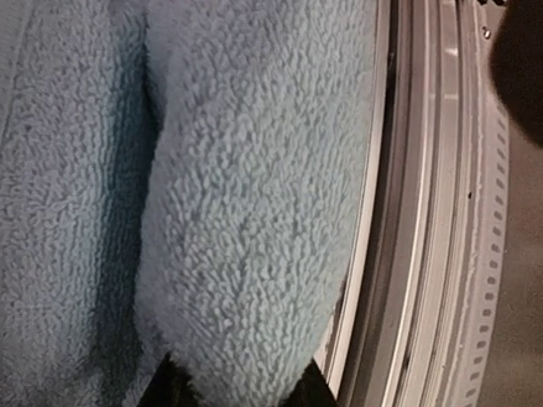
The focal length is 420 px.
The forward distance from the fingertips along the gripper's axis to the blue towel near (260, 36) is 1.1 cm.
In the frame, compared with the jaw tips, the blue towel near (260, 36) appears higher.
